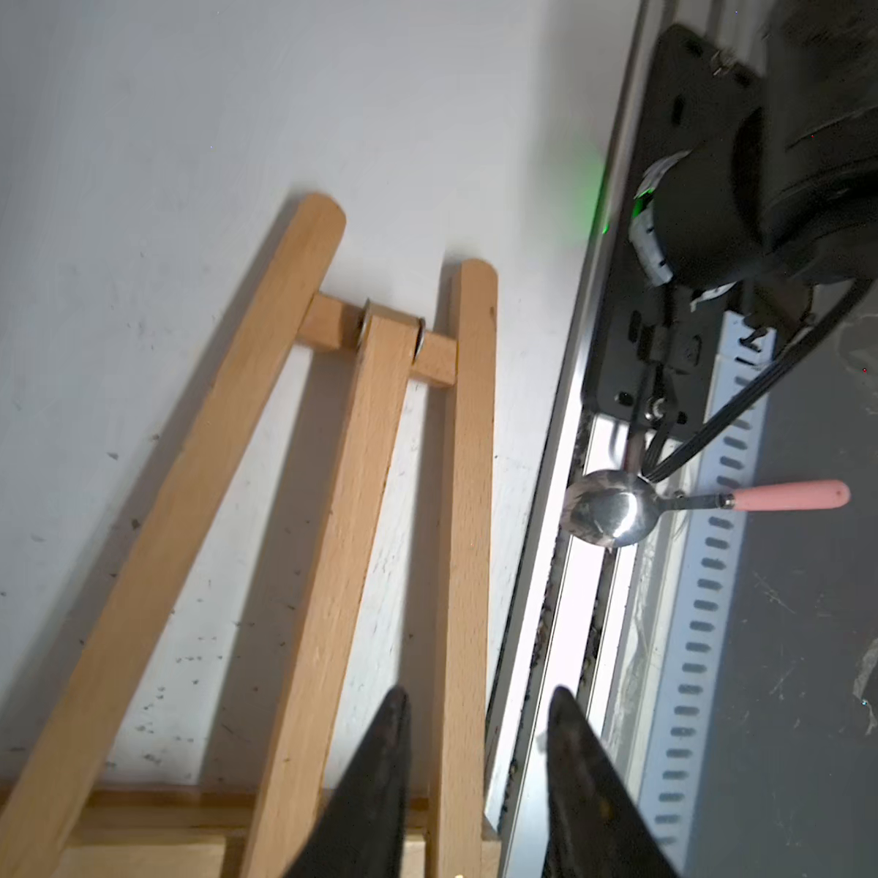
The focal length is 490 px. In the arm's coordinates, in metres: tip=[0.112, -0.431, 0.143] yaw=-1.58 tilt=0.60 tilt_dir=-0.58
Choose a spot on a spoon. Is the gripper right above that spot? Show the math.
Spoon: at (610, 509)
Spot straight below the gripper: (374, 558)
Error right in the picture ~ 0.116 m
Error up in the picture ~ 0.016 m
Picture right, in the arm's axes = (cos(yaw), sin(yaw)) = (cos(-1.58), sin(-1.58)) = (-0.009, -1.000)
Picture up, in the arm's axes = (-sin(yaw), cos(yaw)) = (1.000, -0.009)
Move = error right * picture right + error up * picture up = 0.116 * (-0.009, -1.000) + 0.016 * (1.000, -0.009) = (0.015, -0.116) m
New position = tip + move = (0.112, -0.431) + (0.015, -0.116) = (0.127, -0.547) m
Distance to move = sqrt(0.015**2 + (-0.116)**2) = 0.117 m
Lined up (within 0.02 m)? 0.117 >= 0.02, so no
